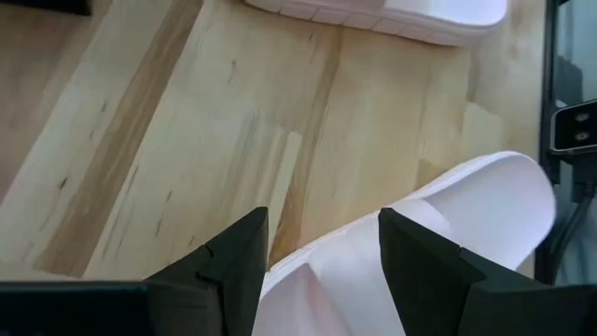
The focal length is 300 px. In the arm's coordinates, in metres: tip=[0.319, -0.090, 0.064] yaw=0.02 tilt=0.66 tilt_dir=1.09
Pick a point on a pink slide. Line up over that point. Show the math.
Pink slide: pixel (486, 204)
Where the gripper would land: (266, 229)
Offset right in the image ≈ 0.162 m
Offset up in the image ≈ 0.019 m
Image right, in the arm's axes = (cos(yaw), sin(yaw)) = (cos(0.02), sin(0.02)) = (1.000, 0.020)
Image up, in the arm's axes = (-sin(yaw), cos(yaw)) = (-0.020, 1.000)
Move = offset right · image right + offset up · image up = 0.162 · (1.000, 0.020) + 0.019 · (-0.020, 1.000) = (0.162, 0.022) m
Target = tip + move = (0.319, -0.090) + (0.162, 0.022) = (0.481, -0.068) m
Length of the move = √(0.162² + 0.022²) = 0.163 m
Already lined up (within 0.02 m)? 0.163 ≥ 0.02, so no
